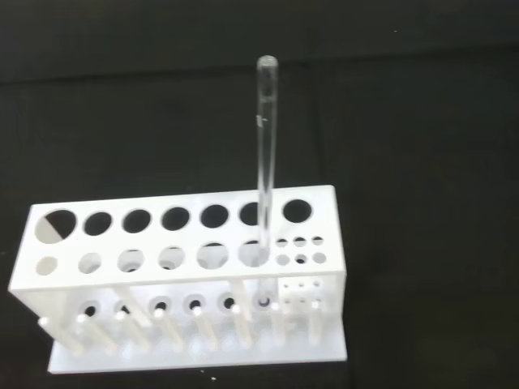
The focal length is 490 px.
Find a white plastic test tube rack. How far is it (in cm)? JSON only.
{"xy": [109, 307], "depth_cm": 41.4}
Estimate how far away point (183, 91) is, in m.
0.570
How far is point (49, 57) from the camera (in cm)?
62.4
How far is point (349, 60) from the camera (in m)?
0.582
